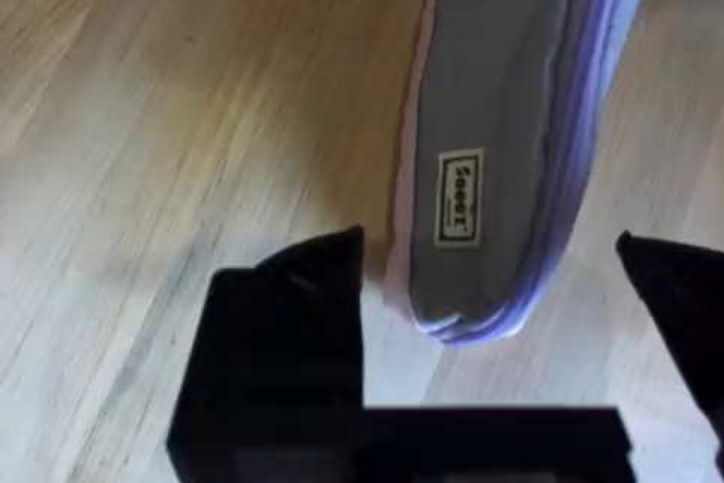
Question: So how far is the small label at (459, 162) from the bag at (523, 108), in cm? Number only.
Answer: 3.9

